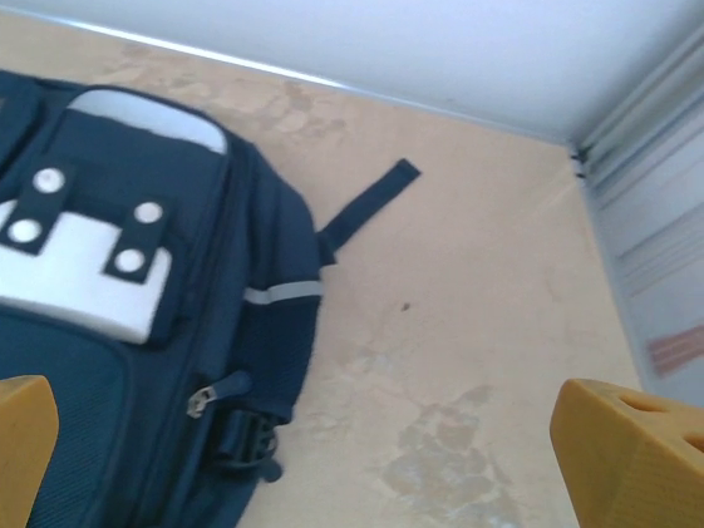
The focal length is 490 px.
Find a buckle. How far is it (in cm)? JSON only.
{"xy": [245, 440], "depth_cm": 27.0}
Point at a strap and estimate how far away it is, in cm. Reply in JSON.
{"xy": [387, 188], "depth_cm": 48.6}
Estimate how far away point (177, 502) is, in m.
0.240
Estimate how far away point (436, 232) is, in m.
0.470
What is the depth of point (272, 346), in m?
0.312
